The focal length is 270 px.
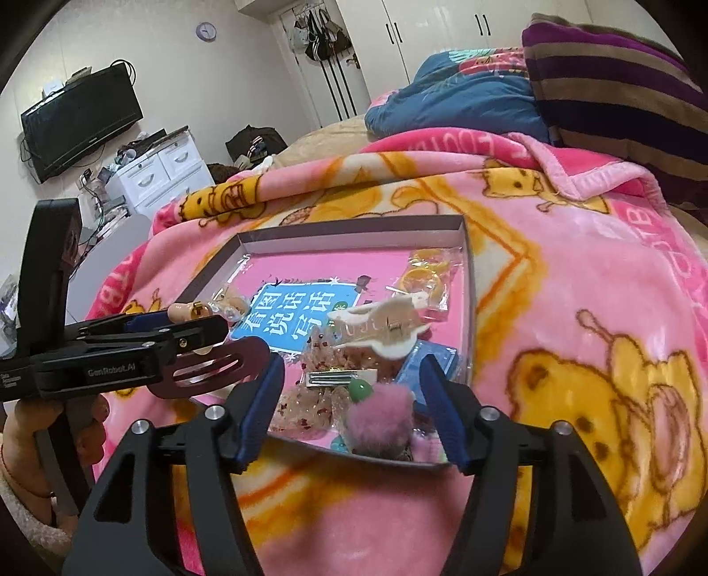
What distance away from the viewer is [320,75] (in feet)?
7.876

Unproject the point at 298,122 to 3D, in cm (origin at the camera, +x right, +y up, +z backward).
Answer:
(-63.6, 201.5, -272.1)

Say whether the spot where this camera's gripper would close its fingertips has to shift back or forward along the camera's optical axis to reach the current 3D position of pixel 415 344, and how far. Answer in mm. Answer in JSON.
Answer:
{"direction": "forward", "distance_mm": 39}

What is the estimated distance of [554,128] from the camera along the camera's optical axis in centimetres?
32.1

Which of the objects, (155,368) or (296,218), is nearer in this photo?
(155,368)

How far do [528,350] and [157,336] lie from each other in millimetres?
242

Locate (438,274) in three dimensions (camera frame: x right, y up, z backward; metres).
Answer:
(0.076, 0.016, -0.234)

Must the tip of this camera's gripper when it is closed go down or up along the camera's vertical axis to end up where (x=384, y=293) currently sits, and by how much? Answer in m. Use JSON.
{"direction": "up", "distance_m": 0.035}

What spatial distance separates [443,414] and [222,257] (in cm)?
34.1

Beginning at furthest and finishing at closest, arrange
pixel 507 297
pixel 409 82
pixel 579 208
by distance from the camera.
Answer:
1. pixel 409 82
2. pixel 579 208
3. pixel 507 297

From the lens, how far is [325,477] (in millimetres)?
143

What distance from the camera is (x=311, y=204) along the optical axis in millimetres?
452

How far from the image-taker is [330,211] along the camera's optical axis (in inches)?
16.03

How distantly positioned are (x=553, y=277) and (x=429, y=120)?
416 millimetres

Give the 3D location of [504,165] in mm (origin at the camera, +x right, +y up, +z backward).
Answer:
(246, 206, -355)

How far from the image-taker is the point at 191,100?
140.7cm

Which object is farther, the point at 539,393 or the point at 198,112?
the point at 198,112

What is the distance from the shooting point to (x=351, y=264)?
0.295 meters

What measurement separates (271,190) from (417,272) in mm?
334

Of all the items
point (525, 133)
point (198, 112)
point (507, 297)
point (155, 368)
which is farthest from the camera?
point (198, 112)

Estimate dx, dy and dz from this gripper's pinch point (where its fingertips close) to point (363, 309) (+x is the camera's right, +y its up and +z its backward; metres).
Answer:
(0.006, 0.025, -0.057)

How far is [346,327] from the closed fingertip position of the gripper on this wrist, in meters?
0.052

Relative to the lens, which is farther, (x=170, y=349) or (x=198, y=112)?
(x=198, y=112)

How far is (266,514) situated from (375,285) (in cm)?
21.8

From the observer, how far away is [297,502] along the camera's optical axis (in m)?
0.133

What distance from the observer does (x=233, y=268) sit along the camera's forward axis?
355 mm

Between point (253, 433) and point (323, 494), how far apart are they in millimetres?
100
